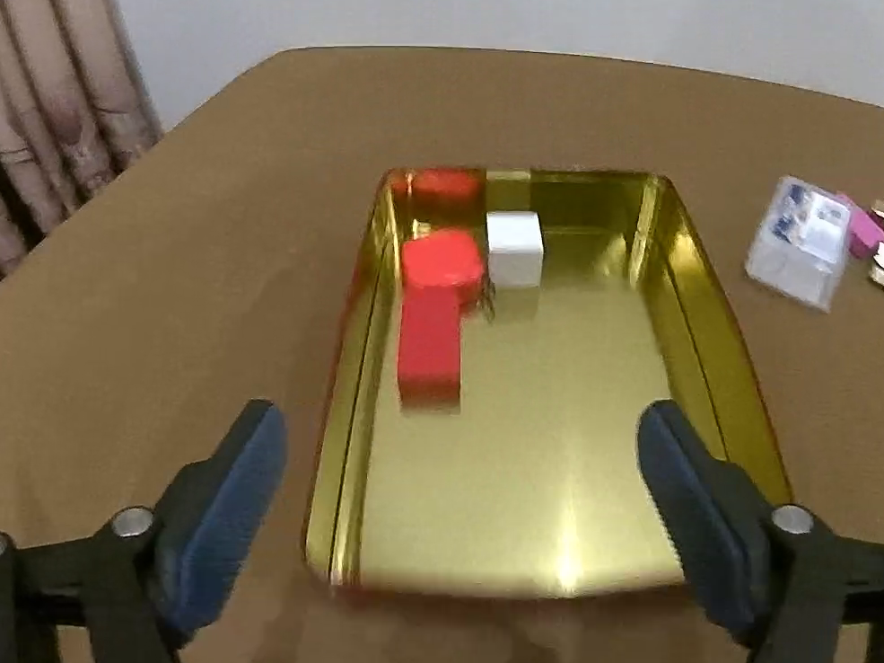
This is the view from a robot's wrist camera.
Q: Could the gripper sweep through the whole right half of the photo and hit the part of the gold metal tray near (699, 270)?
A: yes
Q: Sorting the image centre and the gold metal tray near (699, 270) by x descending, which comes first, the object or the centre?
A: the object
